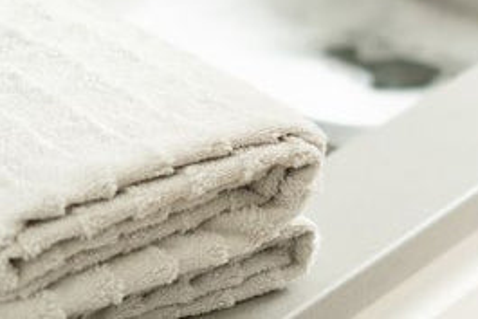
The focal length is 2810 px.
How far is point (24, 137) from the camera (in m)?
1.466
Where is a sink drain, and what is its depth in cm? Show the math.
Pixel: (388, 69)
Opposite edges: (325, 51), (437, 78)
Apparent span = sqrt((437 - 325)^2 + (78 - 51)^2) = 115 px
Real span: about 8.3 cm
Depth = focal length * real span / apparent span = 2810 * 8.3 / 115 = 202.8 cm
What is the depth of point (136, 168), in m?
1.437
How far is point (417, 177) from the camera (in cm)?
162.5
